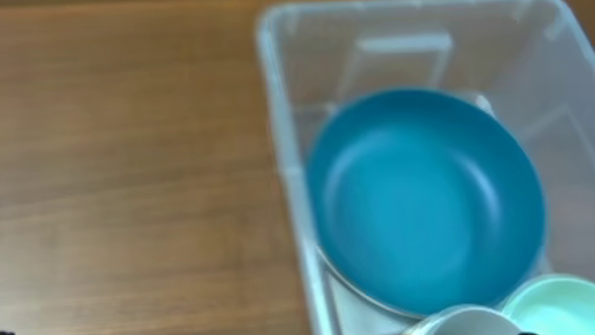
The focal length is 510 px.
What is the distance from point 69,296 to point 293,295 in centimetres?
19.2

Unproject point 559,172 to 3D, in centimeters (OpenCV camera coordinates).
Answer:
(23.6, 0.5, 47.4)

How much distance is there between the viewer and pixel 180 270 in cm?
44.2

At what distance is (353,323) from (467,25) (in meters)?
0.283

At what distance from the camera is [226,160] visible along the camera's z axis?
501 mm

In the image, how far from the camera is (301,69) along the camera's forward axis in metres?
0.476

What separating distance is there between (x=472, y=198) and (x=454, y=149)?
0.048 meters

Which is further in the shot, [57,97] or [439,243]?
[57,97]

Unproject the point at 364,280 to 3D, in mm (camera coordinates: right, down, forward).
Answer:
(55, 96, 434)

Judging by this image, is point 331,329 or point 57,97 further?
point 57,97

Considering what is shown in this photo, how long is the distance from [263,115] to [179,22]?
158 millimetres

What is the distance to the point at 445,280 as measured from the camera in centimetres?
44.7

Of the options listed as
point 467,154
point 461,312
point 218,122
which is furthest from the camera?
point 218,122

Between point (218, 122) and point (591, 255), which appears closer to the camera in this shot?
point (591, 255)

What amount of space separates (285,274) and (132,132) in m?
0.210

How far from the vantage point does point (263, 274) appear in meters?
0.449

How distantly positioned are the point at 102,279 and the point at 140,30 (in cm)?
28.8

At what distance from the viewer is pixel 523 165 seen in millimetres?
455

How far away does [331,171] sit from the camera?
0.467 metres

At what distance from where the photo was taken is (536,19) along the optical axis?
0.469 meters

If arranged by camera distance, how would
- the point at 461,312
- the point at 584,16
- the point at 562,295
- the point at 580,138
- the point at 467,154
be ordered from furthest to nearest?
the point at 584,16 → the point at 467,154 → the point at 580,138 → the point at 562,295 → the point at 461,312

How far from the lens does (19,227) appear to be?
44.3 cm

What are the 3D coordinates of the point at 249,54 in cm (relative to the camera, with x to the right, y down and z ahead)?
(-5.5, -12.6, 56.8)
